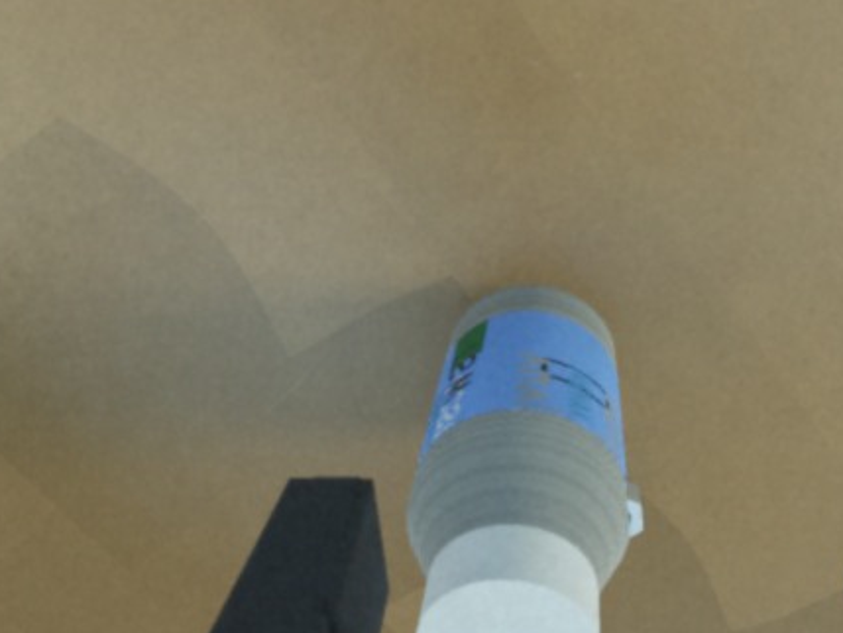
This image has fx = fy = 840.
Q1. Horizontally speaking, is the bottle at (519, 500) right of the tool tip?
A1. No.

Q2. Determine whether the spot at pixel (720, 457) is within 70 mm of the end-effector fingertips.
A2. No.

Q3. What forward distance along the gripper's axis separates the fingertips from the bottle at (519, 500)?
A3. About 2.7 cm.

